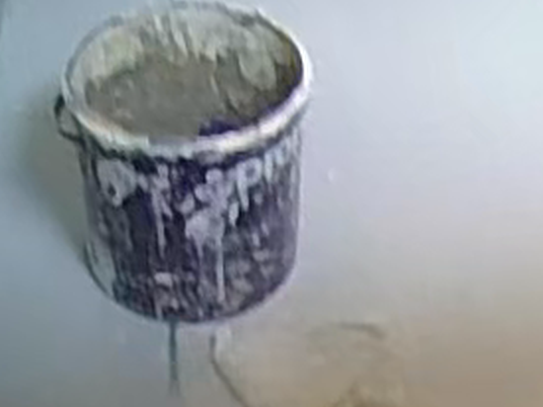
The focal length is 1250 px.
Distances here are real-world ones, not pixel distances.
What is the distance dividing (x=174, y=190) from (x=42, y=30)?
1130mm

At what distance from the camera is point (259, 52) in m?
1.005

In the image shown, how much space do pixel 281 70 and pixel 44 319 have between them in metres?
0.278

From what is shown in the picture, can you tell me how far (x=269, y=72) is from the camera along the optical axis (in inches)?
40.44

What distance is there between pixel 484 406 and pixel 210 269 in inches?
8.68

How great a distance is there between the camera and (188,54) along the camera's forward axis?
39.76 inches

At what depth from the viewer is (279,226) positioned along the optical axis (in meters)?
0.947

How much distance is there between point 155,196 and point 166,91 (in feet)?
0.547

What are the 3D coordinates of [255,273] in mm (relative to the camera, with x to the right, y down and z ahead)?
(-12, 53, 959)

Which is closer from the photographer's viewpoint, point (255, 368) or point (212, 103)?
point (255, 368)

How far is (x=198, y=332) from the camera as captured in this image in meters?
0.969

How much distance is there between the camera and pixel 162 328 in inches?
38.15

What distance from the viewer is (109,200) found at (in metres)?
0.930

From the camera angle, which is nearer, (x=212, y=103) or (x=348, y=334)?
(x=348, y=334)

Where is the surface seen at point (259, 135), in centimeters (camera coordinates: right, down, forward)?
(-0.8, -4.7, 86.4)

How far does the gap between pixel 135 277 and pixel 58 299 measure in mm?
92

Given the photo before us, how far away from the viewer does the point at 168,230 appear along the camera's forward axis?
0.910 m

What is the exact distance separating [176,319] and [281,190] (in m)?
0.135

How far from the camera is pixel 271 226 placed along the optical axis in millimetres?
941

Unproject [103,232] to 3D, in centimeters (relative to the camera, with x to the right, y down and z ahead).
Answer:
(-12.9, 2.2, 95.7)

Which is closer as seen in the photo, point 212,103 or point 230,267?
point 230,267
